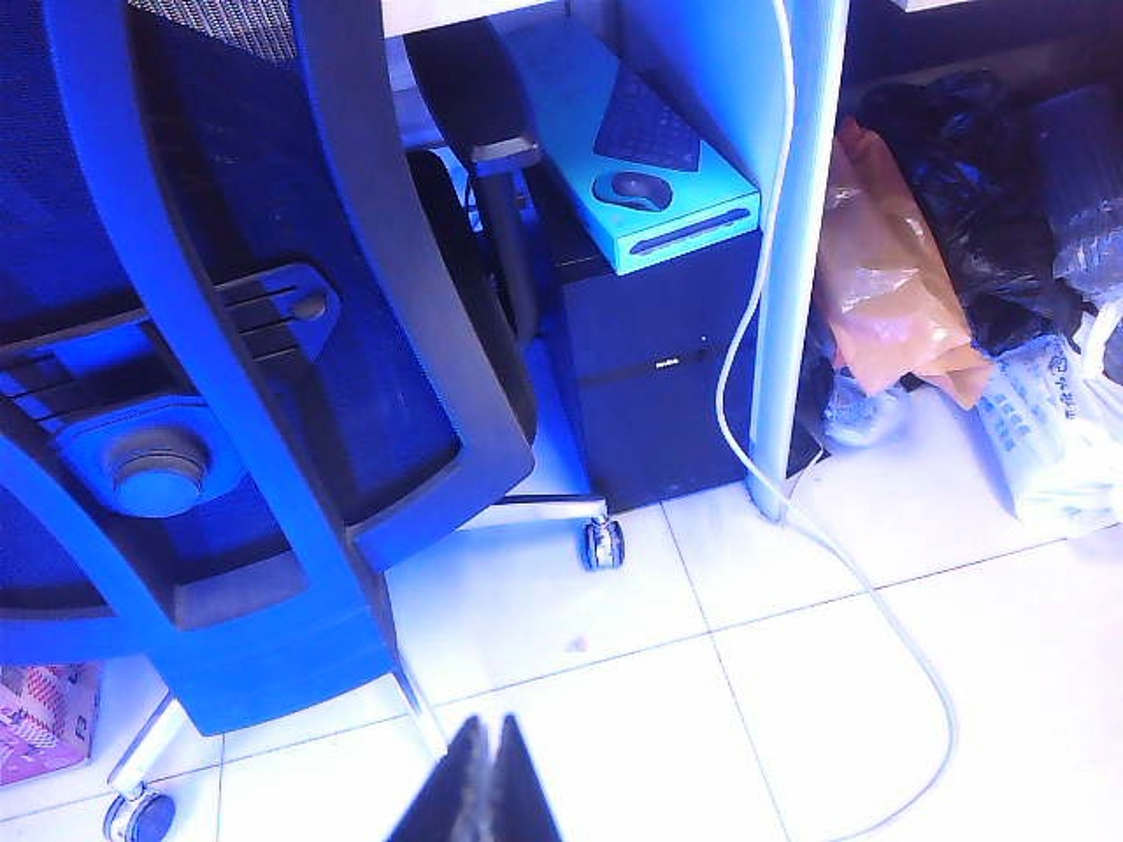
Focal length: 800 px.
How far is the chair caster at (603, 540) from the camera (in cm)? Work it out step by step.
Physical span ≈ 6.5 cm
Edges: (603, 518), (603, 569)
Span in pixels = 569 - 518 = 51 px
Distance = focal length * physical span / span in pixels = 800 * 6.5 / 51 = 102.0 cm
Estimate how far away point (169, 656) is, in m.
0.588
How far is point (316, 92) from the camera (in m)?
0.385
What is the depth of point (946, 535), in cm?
102.1
